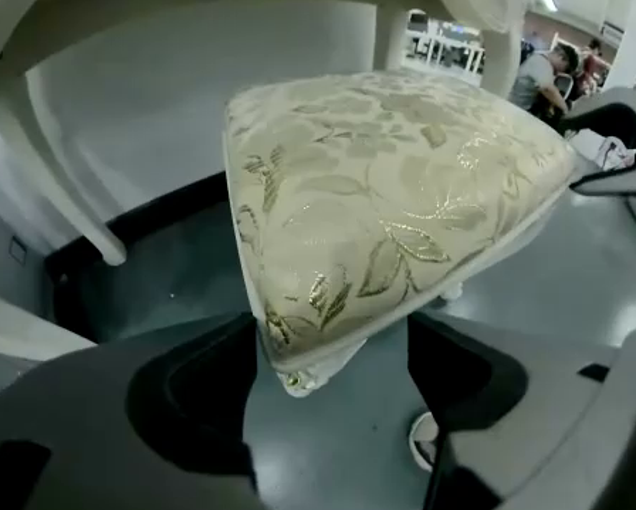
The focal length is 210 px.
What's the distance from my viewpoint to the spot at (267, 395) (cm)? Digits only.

41.7

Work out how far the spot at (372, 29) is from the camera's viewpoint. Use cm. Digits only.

42.2

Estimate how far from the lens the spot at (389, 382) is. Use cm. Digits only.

42.8

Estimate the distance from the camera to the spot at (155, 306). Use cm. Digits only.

48.2

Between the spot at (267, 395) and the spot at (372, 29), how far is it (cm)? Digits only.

101.2

